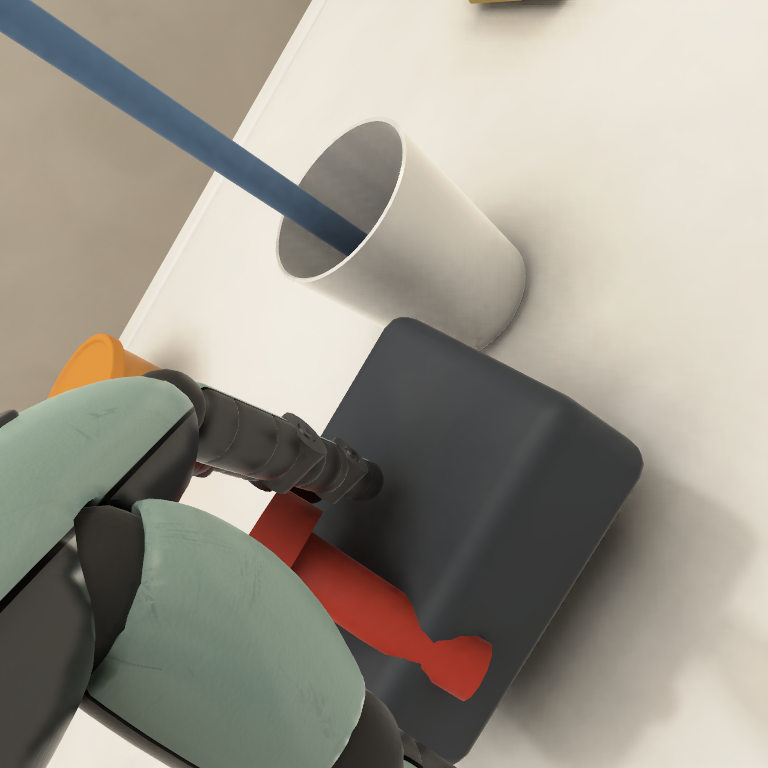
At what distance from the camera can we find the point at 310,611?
0.083 m

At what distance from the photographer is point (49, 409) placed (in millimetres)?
89

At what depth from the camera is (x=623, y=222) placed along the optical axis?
26.7 centimetres

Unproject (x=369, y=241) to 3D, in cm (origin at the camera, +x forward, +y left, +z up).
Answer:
(23.1, 0.5, 4.8)

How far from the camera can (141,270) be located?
2.078m

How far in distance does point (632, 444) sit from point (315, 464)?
92mm

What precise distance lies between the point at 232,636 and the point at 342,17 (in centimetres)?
54.8

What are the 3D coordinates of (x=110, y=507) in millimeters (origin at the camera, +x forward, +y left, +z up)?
(79, 32, -14)

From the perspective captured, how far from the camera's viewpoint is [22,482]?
71mm

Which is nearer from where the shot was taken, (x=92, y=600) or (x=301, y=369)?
(x=92, y=600)

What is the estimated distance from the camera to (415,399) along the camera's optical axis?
0.200 metres

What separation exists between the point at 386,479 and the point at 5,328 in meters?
2.053

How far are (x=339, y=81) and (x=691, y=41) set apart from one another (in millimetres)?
273

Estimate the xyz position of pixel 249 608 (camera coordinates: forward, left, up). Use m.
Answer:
(0.076, 0.015, -0.025)

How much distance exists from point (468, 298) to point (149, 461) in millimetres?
193

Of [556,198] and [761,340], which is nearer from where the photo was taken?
[761,340]

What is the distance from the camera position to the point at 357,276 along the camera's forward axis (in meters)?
0.242

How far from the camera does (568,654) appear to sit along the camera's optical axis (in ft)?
0.716

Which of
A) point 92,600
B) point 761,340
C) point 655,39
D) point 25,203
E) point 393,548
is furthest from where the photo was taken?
point 25,203

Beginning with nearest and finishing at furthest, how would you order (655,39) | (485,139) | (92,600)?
(92,600) → (655,39) → (485,139)

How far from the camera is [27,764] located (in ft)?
0.188

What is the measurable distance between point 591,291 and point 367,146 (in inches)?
4.18
